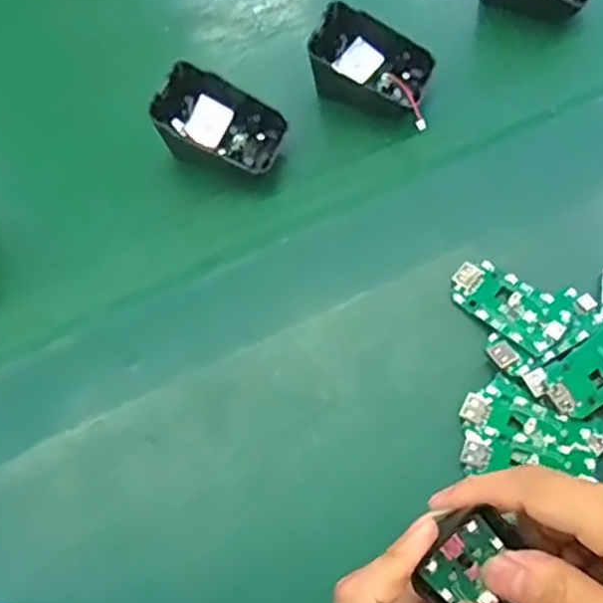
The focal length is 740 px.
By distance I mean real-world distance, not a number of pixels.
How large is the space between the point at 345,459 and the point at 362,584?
4.67 inches

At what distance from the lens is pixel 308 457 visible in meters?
0.372

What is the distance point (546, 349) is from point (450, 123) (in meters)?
0.159

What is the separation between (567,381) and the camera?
35.3cm

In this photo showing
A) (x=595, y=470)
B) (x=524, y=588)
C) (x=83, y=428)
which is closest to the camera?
(x=524, y=588)

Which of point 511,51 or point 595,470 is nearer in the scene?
point 595,470

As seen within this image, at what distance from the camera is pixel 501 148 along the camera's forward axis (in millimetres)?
433

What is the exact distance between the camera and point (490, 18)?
481 mm

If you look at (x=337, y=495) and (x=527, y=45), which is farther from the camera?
(x=527, y=45)

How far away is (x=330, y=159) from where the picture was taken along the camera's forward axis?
451 millimetres

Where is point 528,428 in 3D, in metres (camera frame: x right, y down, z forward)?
(0.112, 0.062, 0.353)

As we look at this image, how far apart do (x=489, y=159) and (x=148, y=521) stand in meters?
0.272

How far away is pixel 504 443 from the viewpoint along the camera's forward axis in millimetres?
352

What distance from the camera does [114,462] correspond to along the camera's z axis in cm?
37.3

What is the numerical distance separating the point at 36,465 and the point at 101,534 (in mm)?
48

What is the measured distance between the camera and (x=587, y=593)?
251 millimetres

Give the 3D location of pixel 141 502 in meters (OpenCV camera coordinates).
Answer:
(-0.077, 0.098, 0.365)

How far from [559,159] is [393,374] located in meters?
0.162

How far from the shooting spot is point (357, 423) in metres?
0.372

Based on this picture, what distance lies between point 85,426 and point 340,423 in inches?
5.02

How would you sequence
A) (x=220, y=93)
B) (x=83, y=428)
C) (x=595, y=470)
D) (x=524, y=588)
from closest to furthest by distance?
(x=524, y=588) < (x=595, y=470) < (x=83, y=428) < (x=220, y=93)

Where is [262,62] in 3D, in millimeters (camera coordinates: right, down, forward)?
(-22, -145, 482)
